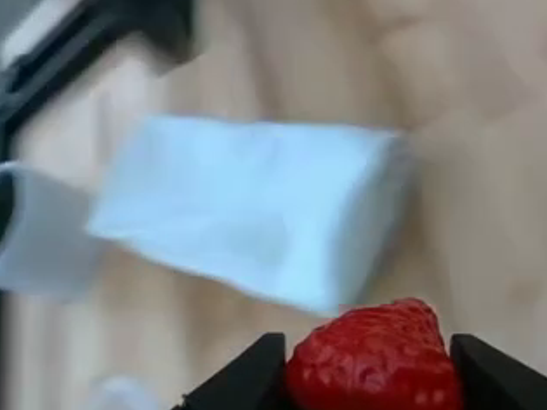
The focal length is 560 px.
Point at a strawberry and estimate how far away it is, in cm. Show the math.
Location: (379, 369)
Edge pixels: (299, 344), (458, 374)
Span in pixels = √((458 - 299)² + (374 - 344)²) = 162 px
True span ≈ 2.7 cm
Distance from the camera = focal length · true span / span in pixels = 560 · 2.7 / 162 = 9.3 cm
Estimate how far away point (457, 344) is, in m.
0.100
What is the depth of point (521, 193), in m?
0.272
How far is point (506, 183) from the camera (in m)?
0.278
